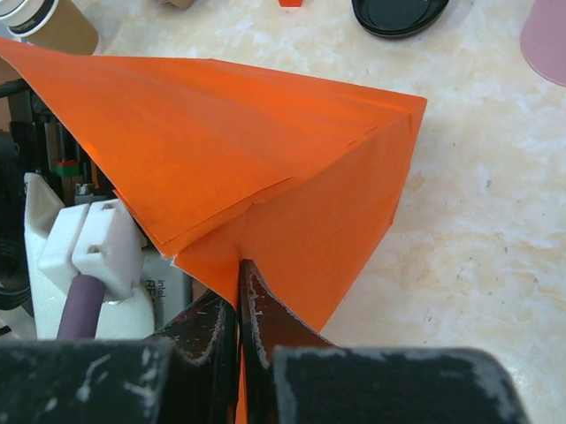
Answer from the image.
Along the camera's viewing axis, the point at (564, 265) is 30 cm out.
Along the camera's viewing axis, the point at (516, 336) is 30 cm out.
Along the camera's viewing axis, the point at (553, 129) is 33 cm out.
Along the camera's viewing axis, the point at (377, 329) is 33 cm out.
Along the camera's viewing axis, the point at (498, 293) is 31 cm out.
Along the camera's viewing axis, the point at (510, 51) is 36 cm out.
